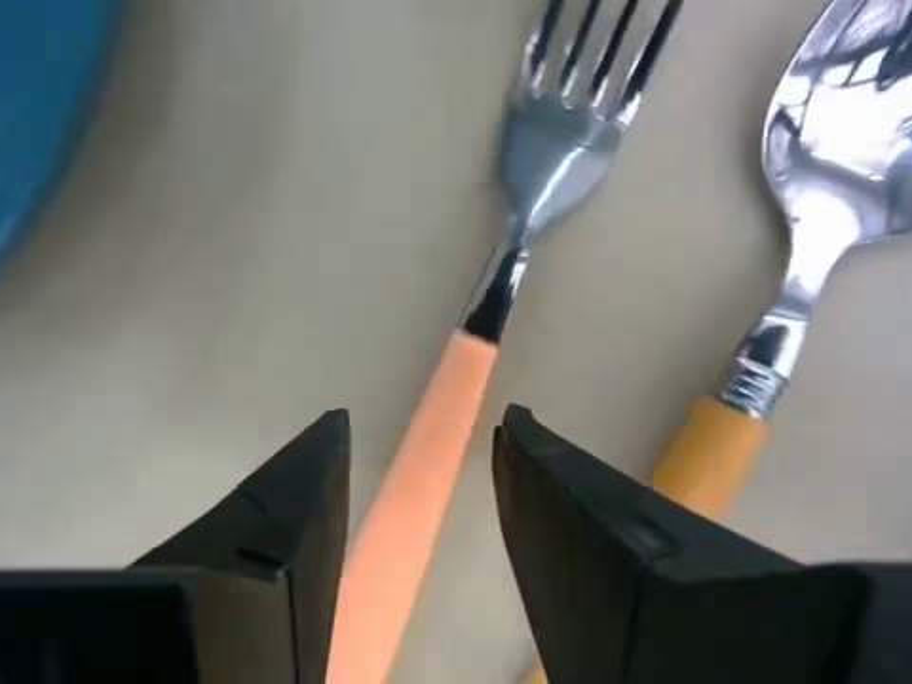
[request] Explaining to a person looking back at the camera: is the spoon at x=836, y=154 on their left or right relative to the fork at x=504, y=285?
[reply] left
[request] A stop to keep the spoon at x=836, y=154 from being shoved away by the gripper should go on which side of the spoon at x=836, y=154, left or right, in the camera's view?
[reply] right
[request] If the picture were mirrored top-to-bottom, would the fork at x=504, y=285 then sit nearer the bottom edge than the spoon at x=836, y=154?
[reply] no
